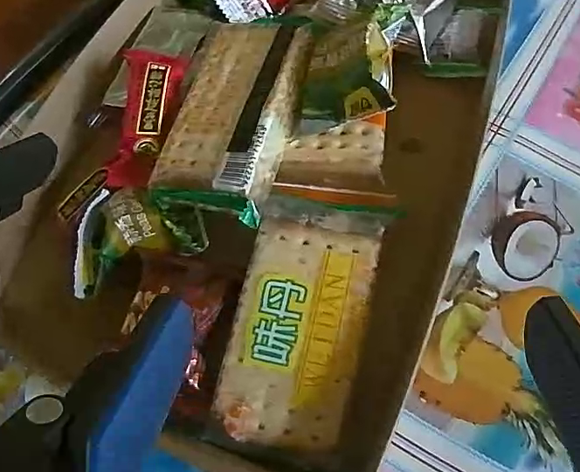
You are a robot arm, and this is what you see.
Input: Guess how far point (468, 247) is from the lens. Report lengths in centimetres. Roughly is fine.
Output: Maybe 22 cm.
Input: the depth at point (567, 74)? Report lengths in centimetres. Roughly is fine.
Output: Its depth is about 25 cm.
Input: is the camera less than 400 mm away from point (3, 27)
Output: Nope.
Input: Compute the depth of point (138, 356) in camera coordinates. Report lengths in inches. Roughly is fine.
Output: Around 4 in.
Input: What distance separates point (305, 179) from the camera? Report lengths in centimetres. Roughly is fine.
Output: 23 cm, roughly.
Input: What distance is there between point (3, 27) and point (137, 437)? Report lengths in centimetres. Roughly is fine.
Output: 104 cm or so.
